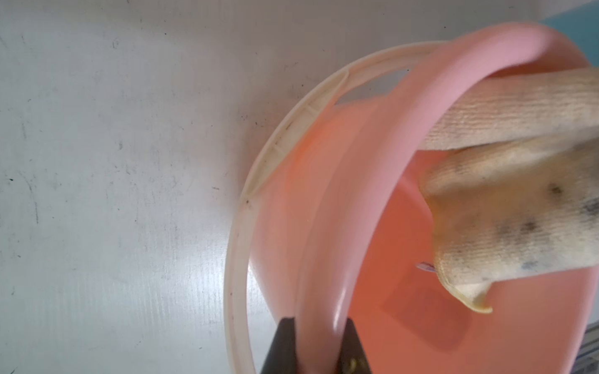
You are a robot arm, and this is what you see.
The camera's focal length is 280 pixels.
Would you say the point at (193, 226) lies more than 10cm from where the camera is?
Yes.
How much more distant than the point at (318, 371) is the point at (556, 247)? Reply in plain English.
I'd say 4.2cm.
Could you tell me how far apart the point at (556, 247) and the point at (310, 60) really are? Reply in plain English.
Around 22.6cm, point to point.
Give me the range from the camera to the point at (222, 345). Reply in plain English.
Roughly 29.5cm.
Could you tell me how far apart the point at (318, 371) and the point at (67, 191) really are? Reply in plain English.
They're about 24.6cm apart.
